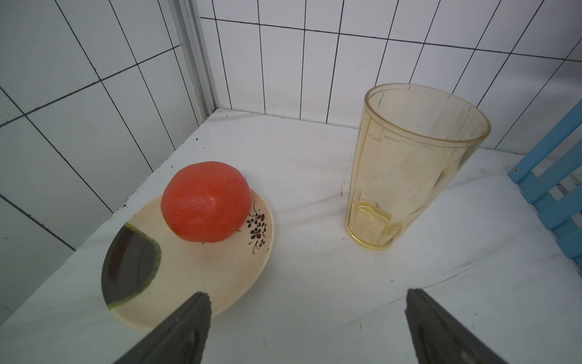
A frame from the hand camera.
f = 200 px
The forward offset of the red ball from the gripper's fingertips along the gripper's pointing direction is 83 mm.
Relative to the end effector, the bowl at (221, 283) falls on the left.
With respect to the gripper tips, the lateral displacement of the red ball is 76 mm left.
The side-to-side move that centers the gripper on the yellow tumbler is 74 mm right.
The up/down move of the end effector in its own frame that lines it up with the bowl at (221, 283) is 70 mm down.
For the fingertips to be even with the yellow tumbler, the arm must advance 56 mm.
